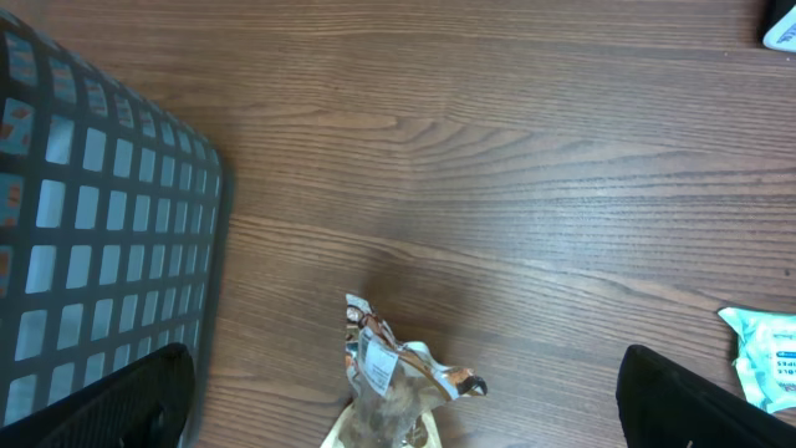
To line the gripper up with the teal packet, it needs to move 30 cm right.
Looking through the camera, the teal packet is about 33 cm away.
